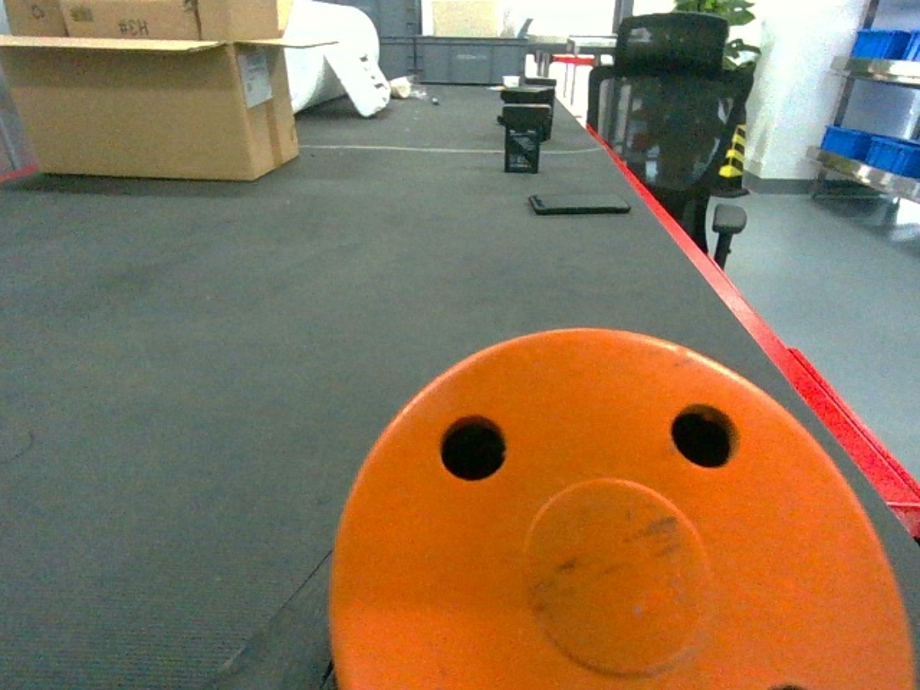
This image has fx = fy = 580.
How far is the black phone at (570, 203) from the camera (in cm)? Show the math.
Real size ≈ 17.1 cm
Edge pixels: (531, 204), (627, 202)
Size in the image = sqrt((627 - 531)^2 + (204 - 202)^2) = 96 px
Depth = focal length * real size / size in the image = 580 * 17.1 / 96 = 103.3 cm
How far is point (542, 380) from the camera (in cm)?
8.7
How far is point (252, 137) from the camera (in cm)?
112.2
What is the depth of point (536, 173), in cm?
123.5
